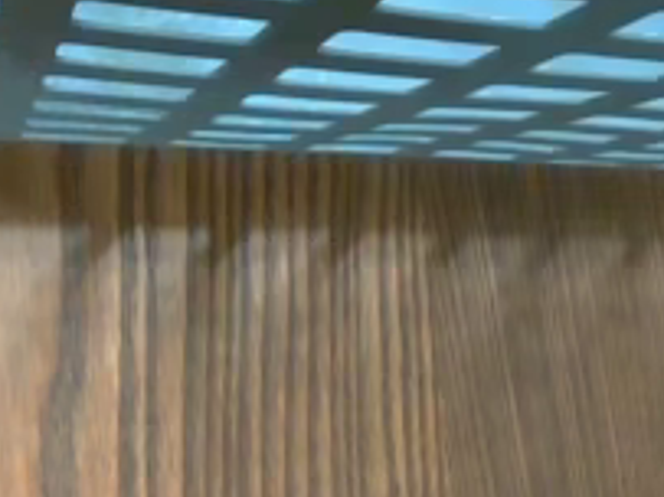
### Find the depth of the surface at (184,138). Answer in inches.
About 10.4 in.

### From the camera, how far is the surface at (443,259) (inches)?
About 13.7 in.

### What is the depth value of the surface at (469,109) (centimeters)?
It's about 22.1 cm away.

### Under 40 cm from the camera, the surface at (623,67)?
yes

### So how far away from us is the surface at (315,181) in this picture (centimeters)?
About 33.6 cm from the camera.

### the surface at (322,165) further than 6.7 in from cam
yes

